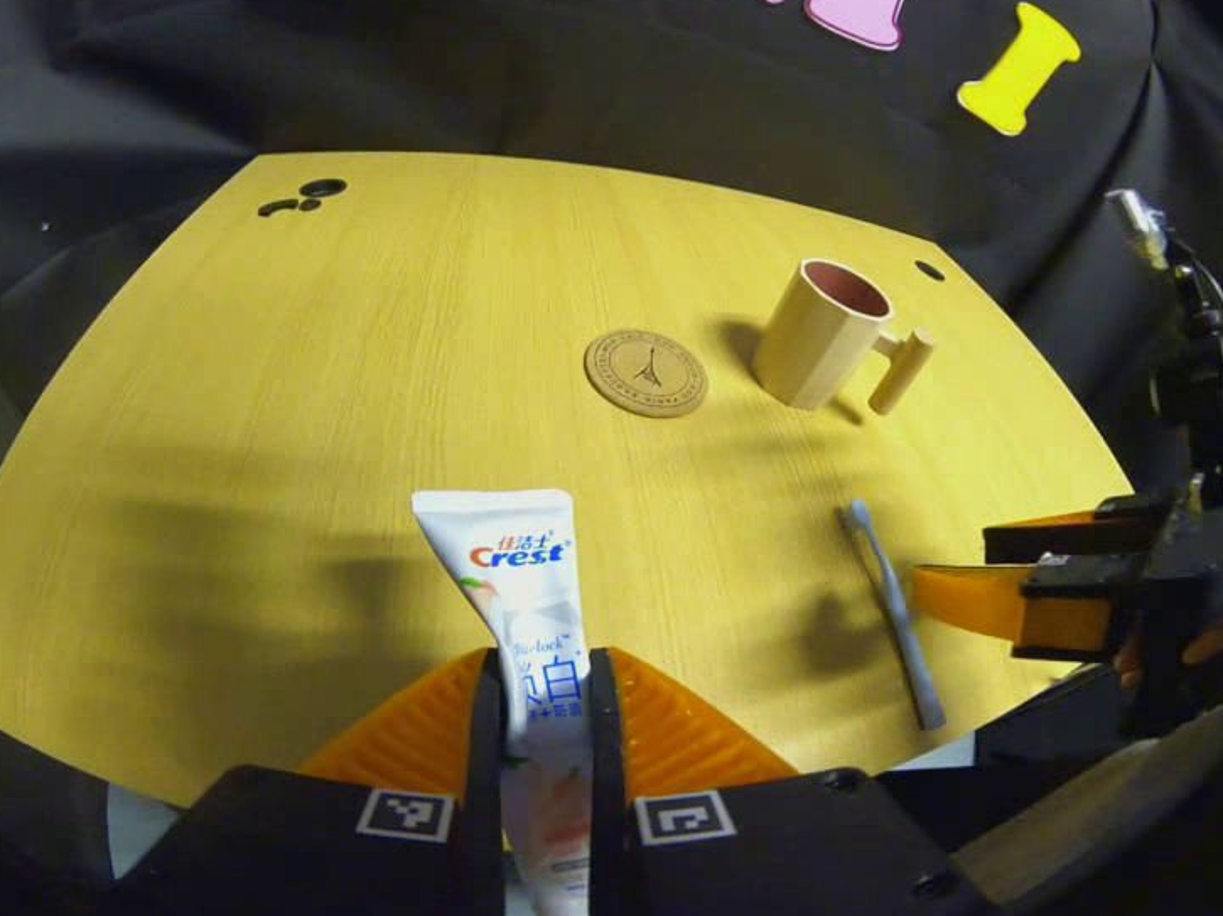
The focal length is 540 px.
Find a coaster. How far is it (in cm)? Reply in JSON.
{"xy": [641, 366], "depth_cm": 39.2}
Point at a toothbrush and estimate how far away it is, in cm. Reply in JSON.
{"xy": [859, 510], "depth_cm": 31.9}
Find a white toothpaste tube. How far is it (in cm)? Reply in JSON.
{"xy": [498, 530], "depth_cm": 12.9}
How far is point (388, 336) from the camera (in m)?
0.376
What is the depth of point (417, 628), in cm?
24.2
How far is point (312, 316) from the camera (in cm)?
38.0
